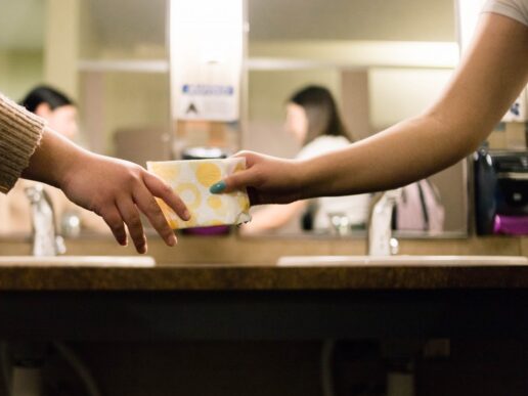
| camera depth of the yellow and white patterned wrapper | 1.15 m |
| the yellow and white patterned wrapper maximum length | 0.13 m |
